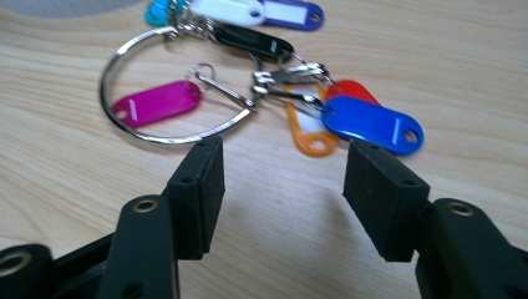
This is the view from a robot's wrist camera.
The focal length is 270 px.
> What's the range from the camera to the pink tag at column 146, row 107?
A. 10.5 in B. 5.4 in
B
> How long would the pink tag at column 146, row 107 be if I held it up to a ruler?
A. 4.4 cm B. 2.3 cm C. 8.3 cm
A
